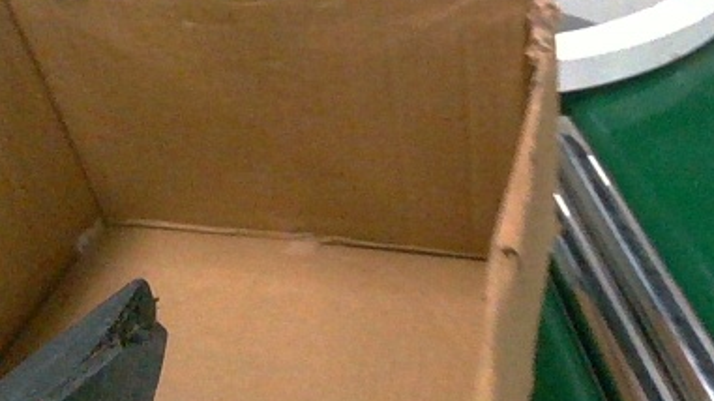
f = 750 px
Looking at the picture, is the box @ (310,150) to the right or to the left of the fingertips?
left
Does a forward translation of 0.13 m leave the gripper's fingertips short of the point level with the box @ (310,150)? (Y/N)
Y
